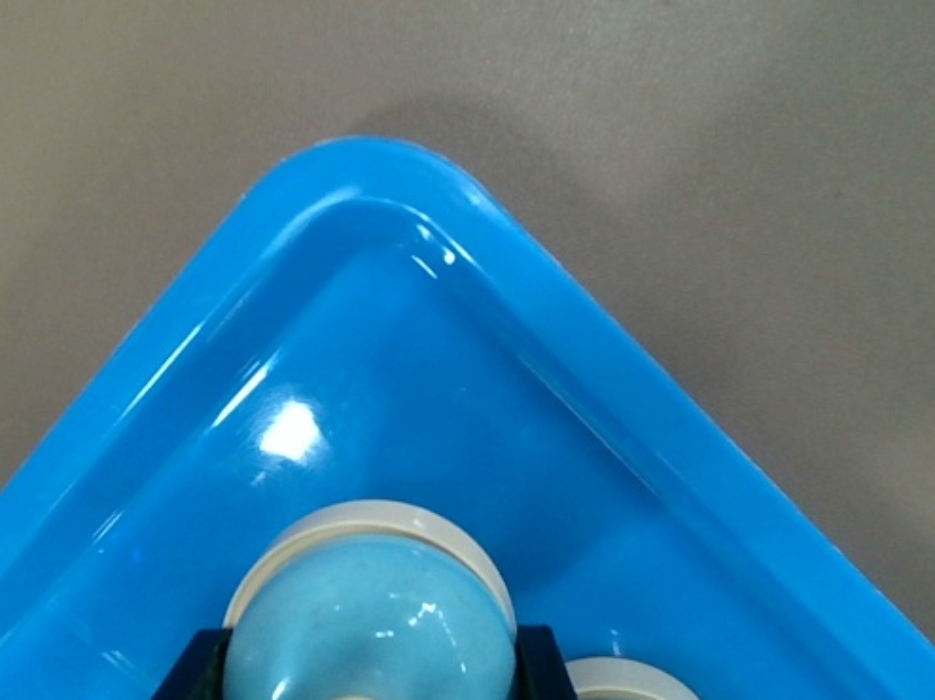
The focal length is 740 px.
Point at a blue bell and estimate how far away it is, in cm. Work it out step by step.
Pixel: (377, 638)
Edge pixels: (226, 670), (515, 670)
Size in the image = 515 - 226 = 289 px
Physical size ≈ 5.3 cm
Depth = focal length · physical size / size in the image = 740 · 5.3 / 289 = 13.6 cm
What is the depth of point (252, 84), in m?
0.187
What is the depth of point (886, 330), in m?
0.180
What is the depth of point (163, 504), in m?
0.213
